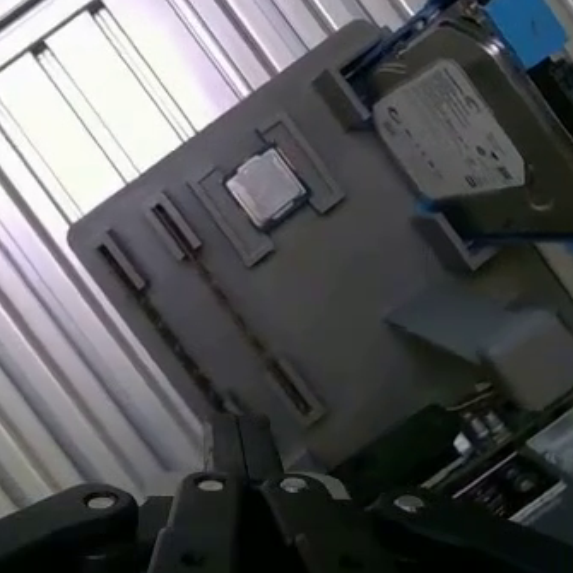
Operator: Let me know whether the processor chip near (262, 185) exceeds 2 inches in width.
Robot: No.
